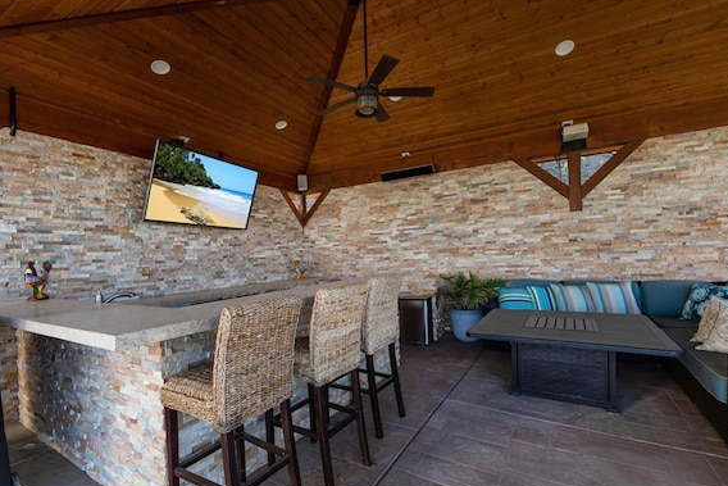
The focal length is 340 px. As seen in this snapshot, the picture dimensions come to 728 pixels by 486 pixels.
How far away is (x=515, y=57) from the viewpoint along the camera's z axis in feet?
13.4

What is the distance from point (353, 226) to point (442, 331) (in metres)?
2.48

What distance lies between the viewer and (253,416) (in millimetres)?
1539

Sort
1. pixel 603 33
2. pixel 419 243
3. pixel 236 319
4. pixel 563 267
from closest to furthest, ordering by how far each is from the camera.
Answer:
pixel 236 319 → pixel 603 33 → pixel 563 267 → pixel 419 243

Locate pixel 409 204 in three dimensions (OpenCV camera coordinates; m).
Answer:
(0.77, -0.65, 6.03)

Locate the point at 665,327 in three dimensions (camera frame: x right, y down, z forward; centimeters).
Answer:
(315, 90, 374)

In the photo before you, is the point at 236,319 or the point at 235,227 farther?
the point at 235,227

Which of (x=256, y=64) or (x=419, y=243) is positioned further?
(x=419, y=243)

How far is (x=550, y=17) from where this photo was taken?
11.8ft

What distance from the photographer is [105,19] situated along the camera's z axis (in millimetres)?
2767

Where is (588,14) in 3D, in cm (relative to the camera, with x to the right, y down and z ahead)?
(218, -222, 355)

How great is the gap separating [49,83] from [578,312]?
19.8 ft

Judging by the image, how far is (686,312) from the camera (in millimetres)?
4045

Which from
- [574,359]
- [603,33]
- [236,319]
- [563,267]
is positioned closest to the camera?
[236,319]

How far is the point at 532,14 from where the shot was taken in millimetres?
3608

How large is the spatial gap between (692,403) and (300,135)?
561 centimetres

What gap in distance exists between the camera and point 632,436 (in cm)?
247

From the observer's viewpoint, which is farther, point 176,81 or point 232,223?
point 232,223

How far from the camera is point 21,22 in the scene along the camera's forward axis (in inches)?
99.8

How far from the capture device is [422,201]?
19.5ft

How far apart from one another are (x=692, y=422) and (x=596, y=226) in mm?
2745

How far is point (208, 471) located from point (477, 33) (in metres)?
4.59

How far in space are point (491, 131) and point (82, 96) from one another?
511 centimetres
